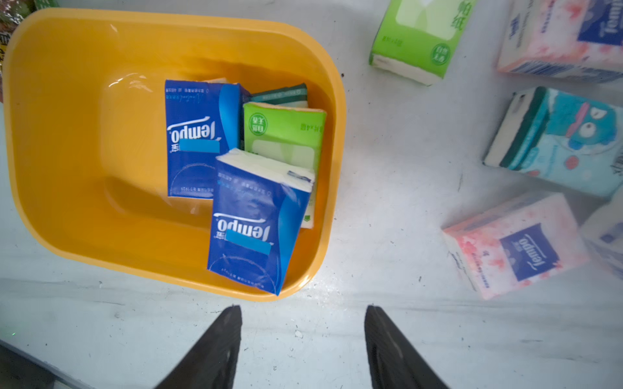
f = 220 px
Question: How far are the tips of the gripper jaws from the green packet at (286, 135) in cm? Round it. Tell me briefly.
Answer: The gap from the gripper tips to the green packet at (286, 135) is around 9 centimeters.

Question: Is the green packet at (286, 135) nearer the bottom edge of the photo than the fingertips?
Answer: No.

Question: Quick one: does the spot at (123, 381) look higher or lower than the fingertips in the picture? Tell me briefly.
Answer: In the picture, the spot at (123, 381) appears lower than the fingertips.

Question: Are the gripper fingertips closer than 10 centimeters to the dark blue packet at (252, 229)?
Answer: Yes

